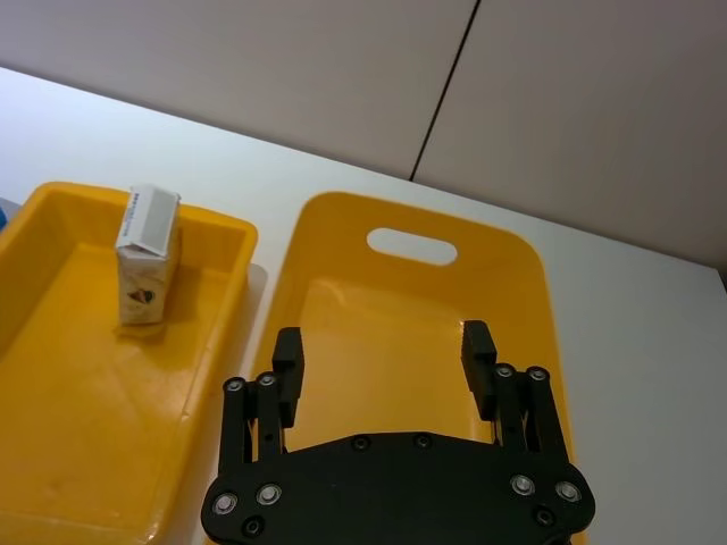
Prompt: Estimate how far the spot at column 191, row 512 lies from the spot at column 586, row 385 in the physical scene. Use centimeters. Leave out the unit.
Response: 38.5

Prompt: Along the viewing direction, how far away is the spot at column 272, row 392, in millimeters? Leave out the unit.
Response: 146

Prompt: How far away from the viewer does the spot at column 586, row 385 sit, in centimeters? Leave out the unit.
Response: 46.0

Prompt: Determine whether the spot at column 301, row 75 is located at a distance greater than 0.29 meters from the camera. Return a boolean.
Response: True

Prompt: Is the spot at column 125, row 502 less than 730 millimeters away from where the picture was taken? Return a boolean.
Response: True

